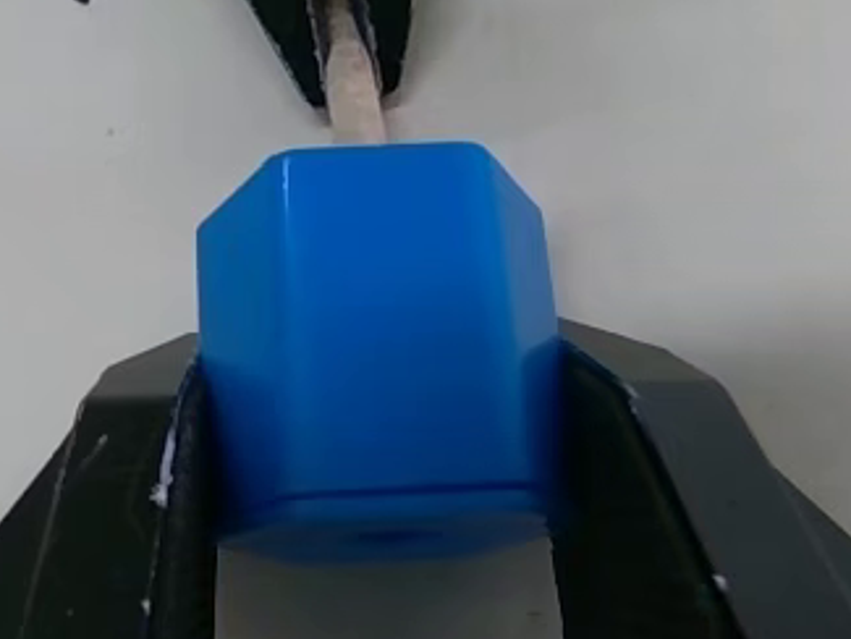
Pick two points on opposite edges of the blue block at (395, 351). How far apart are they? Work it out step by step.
True size: about 2.9 cm
Opposite edges: (203, 360), (558, 344)
Size in the image = sqrt((558 - 203)^2 + (360 - 344)^2) = 355 px
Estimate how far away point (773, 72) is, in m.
0.107
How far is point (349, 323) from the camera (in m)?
0.077
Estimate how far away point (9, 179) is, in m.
0.112
